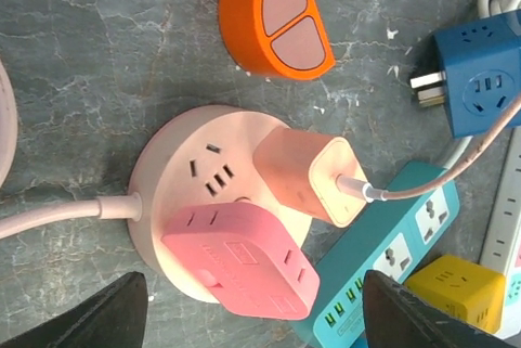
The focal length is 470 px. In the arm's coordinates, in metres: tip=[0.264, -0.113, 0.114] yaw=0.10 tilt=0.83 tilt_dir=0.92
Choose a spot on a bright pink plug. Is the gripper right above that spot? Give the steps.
Bright pink plug: at (226, 240)
Going straight down, the gripper lands at: (150, 222)
Error right in the picture ≈ 0.015 m
Error up in the picture ≈ -0.001 m
Picture right, in the arm's axes = (cos(yaw), sin(yaw)) = (cos(0.10), sin(0.10)) = (0.995, 0.100)
Picture up, in the arm's axes = (-sin(yaw), cos(yaw)) = (-0.100, 0.995)
Move = error right × picture right + error up × picture up = 0.015 × (0.995, 0.100) + (-0.001) × (-0.100, 0.995) = (0.015, 0.001) m
Goal = tip + move = (0.264, -0.113) + (0.015, 0.001) = (0.279, -0.112) m
Distance to move = √(0.015² + 0.001²) = 0.015 m
Lined up (within 0.02 m)? 0.015 < 0.02, so yes
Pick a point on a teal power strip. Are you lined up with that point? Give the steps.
Teal power strip: at (387, 242)
Going straight down, the gripper lands at: (150, 222)
Error right in the picture ≈ 0.168 m
Error up in the picture ≈ -0.048 m
Picture right, in the arm's axes = (cos(yaw), sin(yaw)) = (cos(0.10), sin(0.10)) = (0.995, 0.100)
Picture up, in the arm's axes = (-sin(yaw), cos(yaw)) = (-0.100, 0.995)
Move = error right × picture right + error up × picture up = 0.168 × (0.995, 0.100) + (-0.048) × (-0.100, 0.995) = (0.172, -0.031) m
Goal = tip + move = (0.264, -0.113) + (0.172, -0.031) = (0.436, -0.144) m
Distance to move = √(0.172² + (-0.031)²) = 0.175 m
Lined up (within 0.02 m)? 0.175 ≥ 0.02, so no
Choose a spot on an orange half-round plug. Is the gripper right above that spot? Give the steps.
Orange half-round plug: at (275, 37)
Going straight down, the gripper lands at: (150, 222)
Error right in the picture ≈ 0.067 m
Error up in the picture ≈ 0.079 m
Picture right, in the arm's axes = (cos(yaw), sin(yaw)) = (cos(0.10), sin(0.10)) = (0.995, 0.100)
Picture up, in the arm's axes = (-sin(yaw), cos(yaw)) = (-0.100, 0.995)
Move = error right × picture right + error up × picture up = 0.067 × (0.995, 0.100) + 0.079 × (-0.100, 0.995) = (0.059, 0.085) m
Goal = tip + move = (0.264, -0.113) + (0.059, 0.085) = (0.323, -0.028) m
Distance to move = √(0.059² + 0.085²) = 0.103 m
Lined up (within 0.02 m)? 0.103 ≥ 0.02, so no
